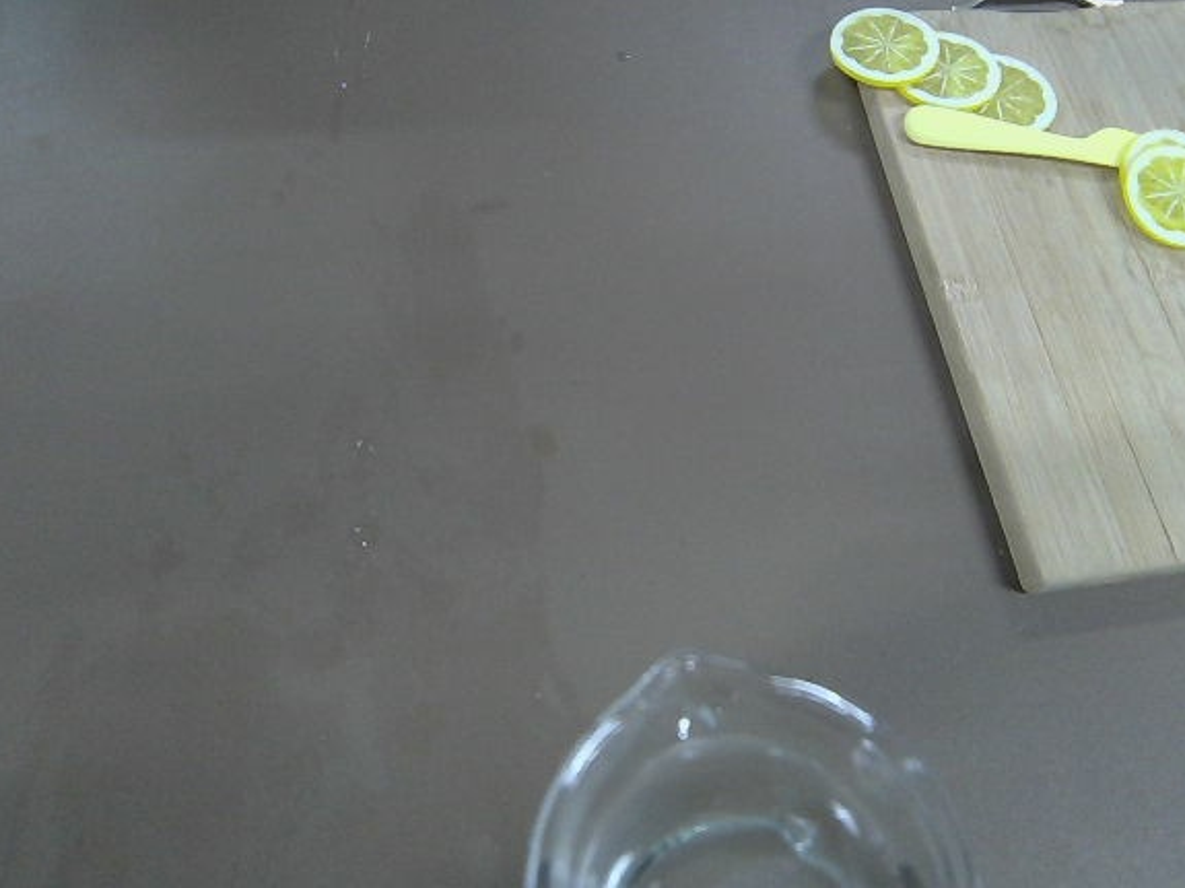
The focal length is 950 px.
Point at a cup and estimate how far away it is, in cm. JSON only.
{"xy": [728, 775], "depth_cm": 35.7}
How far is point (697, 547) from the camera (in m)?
0.405
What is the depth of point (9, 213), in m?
0.445
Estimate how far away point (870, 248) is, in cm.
48.4
